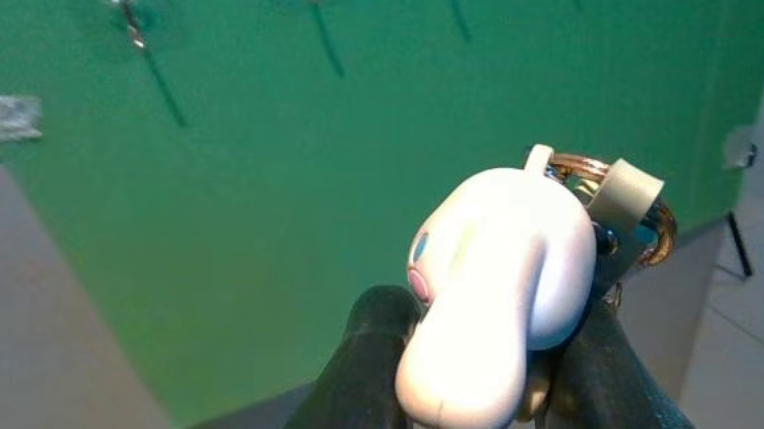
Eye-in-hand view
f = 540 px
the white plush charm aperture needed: 2.7 centimeters
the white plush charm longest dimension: 3.8 centimeters
